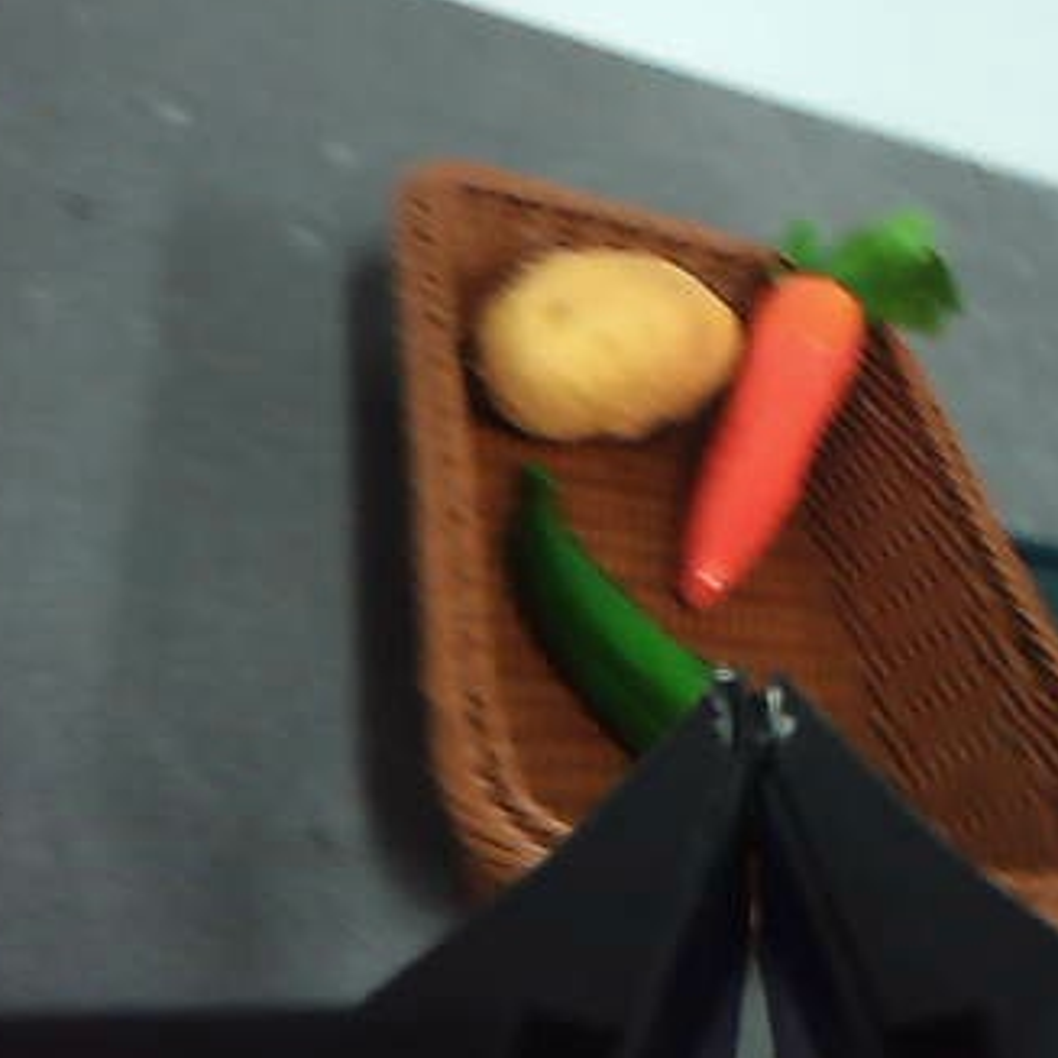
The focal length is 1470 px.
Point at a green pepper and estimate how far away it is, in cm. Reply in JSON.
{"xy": [603, 616], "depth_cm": 40.3}
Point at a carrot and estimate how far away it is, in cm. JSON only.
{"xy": [768, 431], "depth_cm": 48.0}
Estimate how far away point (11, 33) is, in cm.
55.7
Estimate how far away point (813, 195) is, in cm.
77.2
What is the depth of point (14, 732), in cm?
33.6
